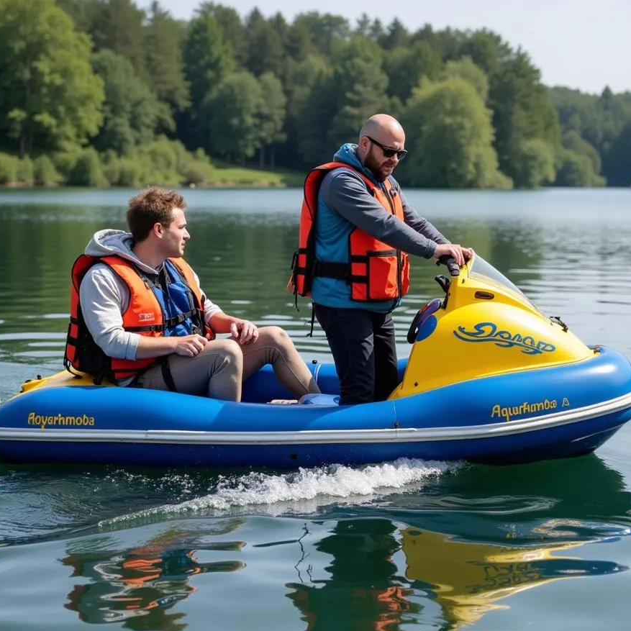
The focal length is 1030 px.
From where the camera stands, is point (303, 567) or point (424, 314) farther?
point (424, 314)

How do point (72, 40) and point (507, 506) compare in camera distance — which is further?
point (72, 40)

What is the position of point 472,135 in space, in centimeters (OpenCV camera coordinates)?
(1037, -1190, 6812)

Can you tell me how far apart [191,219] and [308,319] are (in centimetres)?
1860

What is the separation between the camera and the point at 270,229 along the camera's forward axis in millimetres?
24397

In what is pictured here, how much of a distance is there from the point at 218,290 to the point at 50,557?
8737mm

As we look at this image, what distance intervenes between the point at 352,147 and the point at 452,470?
70.2 inches

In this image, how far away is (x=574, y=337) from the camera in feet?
18.5

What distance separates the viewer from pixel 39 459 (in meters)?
5.52

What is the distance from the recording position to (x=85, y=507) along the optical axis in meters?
4.86

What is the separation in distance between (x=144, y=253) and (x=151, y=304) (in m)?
0.27

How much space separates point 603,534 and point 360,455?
1.28 m

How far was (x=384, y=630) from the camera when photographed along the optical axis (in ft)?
11.7

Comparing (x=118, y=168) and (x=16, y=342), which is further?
(x=118, y=168)

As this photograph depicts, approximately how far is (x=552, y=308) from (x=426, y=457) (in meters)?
6.87

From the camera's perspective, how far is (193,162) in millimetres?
68321

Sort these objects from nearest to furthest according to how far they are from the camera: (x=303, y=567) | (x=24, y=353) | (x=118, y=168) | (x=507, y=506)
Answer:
(x=303, y=567)
(x=507, y=506)
(x=24, y=353)
(x=118, y=168)

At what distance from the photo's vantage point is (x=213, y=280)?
1392 cm

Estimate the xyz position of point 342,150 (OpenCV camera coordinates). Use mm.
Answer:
(145, -873, 5449)

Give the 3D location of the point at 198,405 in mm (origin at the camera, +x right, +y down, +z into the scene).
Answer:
(-606, 468, 5365)

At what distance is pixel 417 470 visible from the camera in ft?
17.3

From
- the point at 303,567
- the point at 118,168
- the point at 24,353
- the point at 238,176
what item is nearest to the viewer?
the point at 303,567

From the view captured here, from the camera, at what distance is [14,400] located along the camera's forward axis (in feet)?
18.1
